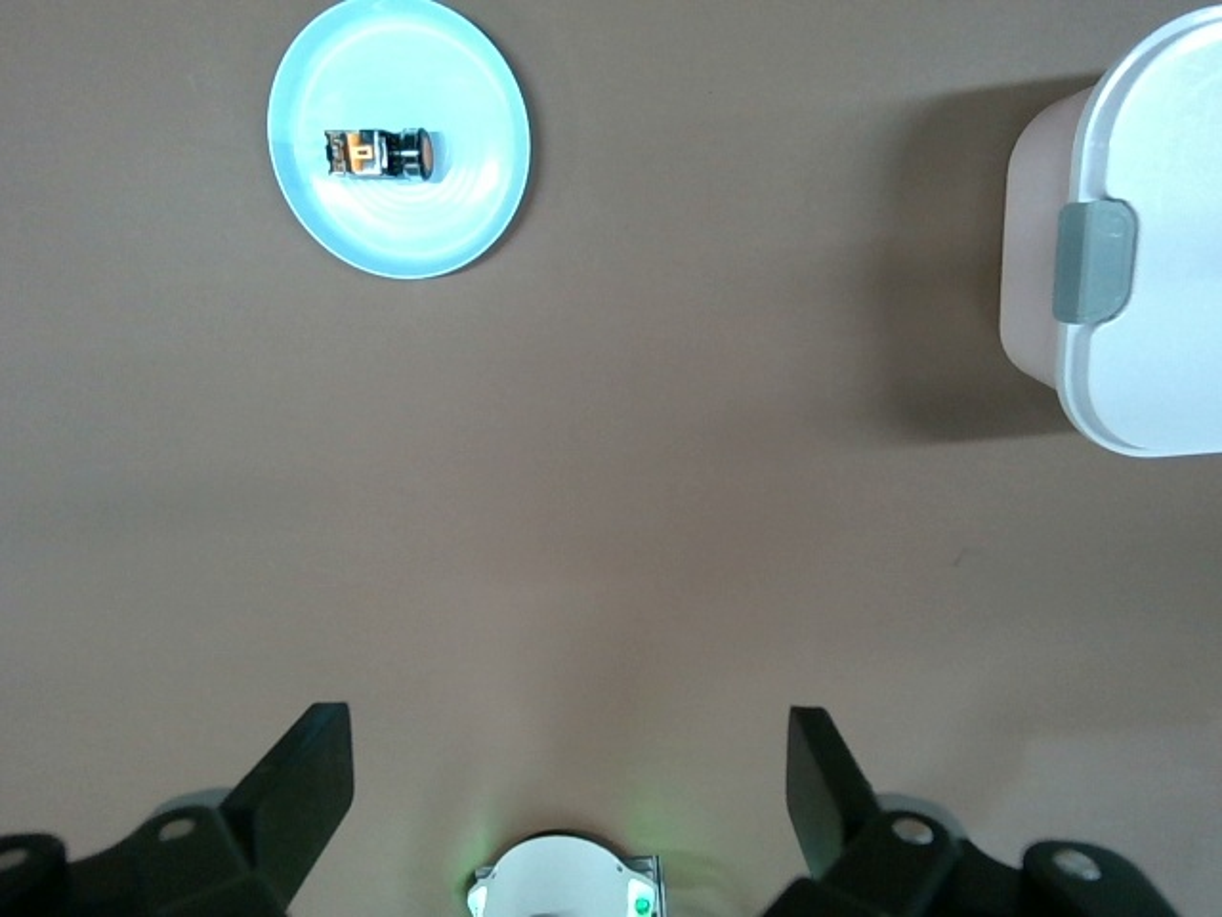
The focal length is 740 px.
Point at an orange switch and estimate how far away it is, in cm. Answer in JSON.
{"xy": [382, 151], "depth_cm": 49.9}
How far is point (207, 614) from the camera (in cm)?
65.6
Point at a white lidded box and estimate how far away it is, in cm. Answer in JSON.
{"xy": [1148, 287], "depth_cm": 40.4}
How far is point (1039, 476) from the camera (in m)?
0.599
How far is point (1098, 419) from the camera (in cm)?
42.9
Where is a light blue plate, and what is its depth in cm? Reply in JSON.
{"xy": [478, 211], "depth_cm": 53.7}
